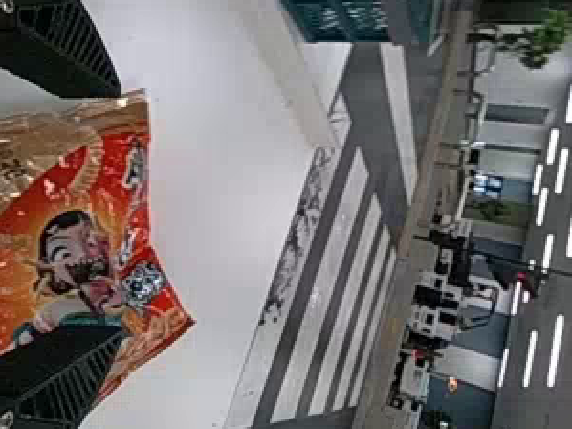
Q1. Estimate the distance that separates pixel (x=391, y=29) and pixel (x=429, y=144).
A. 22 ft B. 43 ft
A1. A

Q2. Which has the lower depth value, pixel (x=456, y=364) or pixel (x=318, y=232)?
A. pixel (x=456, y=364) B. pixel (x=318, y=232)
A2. B

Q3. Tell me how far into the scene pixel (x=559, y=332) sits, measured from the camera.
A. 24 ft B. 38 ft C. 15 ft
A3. A

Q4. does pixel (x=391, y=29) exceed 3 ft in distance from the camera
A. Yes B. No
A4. B

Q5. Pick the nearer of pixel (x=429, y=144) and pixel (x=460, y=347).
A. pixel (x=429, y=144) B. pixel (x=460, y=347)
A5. A

